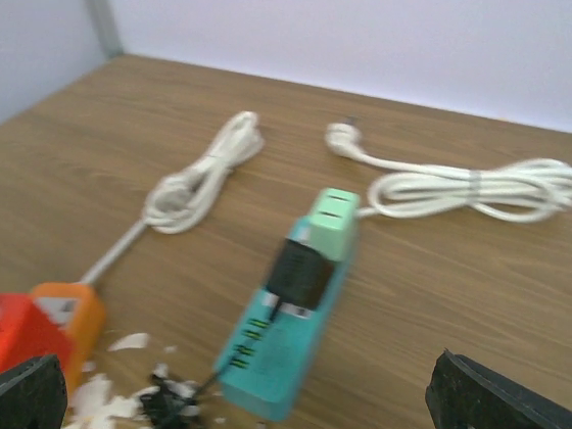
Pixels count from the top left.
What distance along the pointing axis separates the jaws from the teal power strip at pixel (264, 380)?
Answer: 109 mm
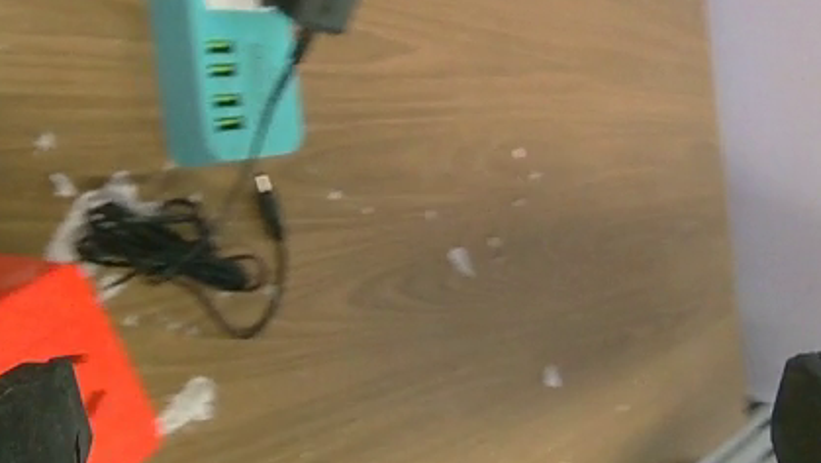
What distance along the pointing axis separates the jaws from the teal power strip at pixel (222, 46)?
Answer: 225 mm
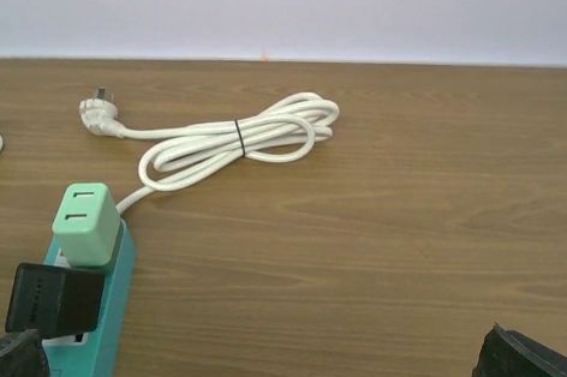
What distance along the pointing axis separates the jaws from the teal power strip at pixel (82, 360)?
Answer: 119 mm
